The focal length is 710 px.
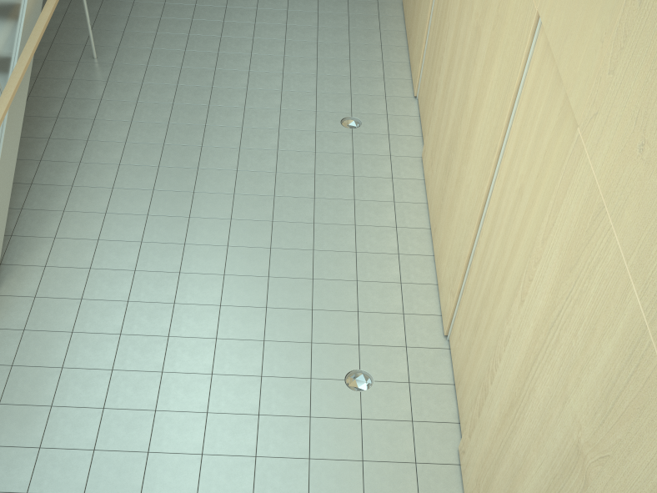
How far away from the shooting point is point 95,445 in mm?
4073

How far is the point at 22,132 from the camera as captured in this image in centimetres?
660

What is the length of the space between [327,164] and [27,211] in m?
2.46

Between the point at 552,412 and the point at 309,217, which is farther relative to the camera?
the point at 309,217

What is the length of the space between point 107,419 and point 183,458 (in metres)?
0.57

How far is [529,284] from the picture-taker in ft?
10.8

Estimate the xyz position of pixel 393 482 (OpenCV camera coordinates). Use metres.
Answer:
(0.39, 1.34, 4.00)

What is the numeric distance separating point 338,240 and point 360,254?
0.75 ft

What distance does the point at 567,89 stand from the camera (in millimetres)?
3170

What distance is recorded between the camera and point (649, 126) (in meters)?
2.38

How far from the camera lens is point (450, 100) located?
5.61 meters

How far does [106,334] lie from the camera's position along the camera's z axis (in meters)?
4.80

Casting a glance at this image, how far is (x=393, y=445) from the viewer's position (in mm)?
4217

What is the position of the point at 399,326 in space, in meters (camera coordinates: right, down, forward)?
(0.50, 0.54, 5.04)

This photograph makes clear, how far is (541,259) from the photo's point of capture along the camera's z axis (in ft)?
10.5

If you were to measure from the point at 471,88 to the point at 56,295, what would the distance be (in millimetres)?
3047

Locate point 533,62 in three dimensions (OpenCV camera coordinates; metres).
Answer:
(0.95, -0.80, 3.80)

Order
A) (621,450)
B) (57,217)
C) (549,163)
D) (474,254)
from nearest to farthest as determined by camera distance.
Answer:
(621,450) → (549,163) → (474,254) → (57,217)

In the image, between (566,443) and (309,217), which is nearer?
(566,443)

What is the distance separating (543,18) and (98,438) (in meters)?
3.13

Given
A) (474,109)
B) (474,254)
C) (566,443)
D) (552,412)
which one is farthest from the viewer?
(474,109)

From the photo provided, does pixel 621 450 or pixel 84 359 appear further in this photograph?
pixel 84 359

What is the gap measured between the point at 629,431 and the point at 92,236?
4423mm
